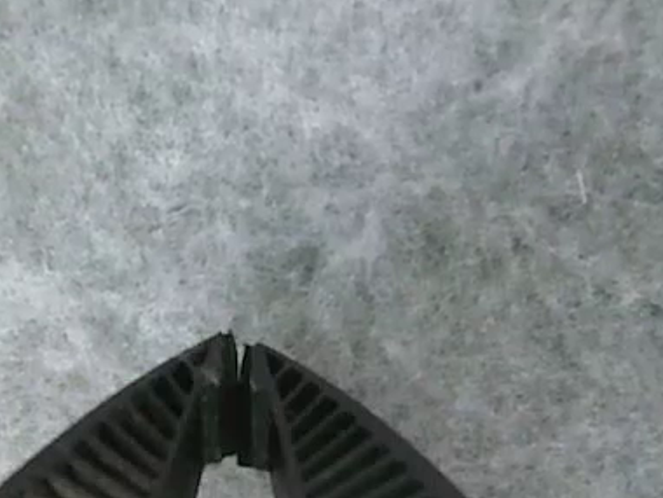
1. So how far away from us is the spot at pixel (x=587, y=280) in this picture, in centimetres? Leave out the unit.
13.5
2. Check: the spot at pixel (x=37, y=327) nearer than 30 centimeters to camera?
yes
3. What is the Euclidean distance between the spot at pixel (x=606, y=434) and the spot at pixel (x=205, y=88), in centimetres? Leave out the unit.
8.9
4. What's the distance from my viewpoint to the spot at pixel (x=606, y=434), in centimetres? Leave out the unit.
13.7
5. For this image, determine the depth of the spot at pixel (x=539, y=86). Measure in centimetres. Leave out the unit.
13.2
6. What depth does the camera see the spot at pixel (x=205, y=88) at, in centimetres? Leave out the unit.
12.8
